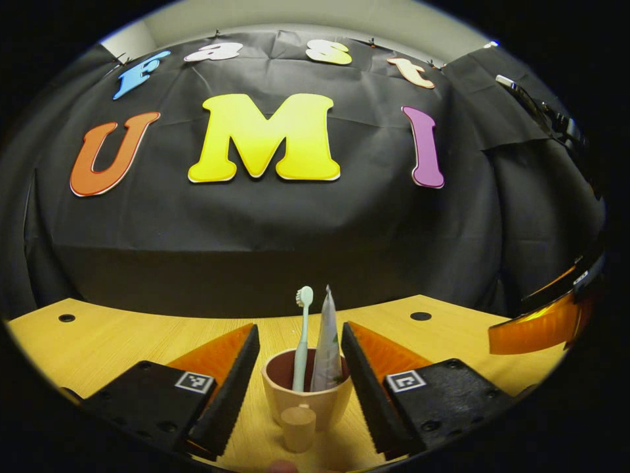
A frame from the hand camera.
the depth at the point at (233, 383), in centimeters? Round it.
7 cm

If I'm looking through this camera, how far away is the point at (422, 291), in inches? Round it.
20 in

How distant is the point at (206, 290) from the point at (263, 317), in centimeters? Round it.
13 cm

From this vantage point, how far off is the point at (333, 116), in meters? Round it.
0.43 m

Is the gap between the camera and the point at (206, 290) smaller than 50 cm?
yes

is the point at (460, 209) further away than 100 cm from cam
no

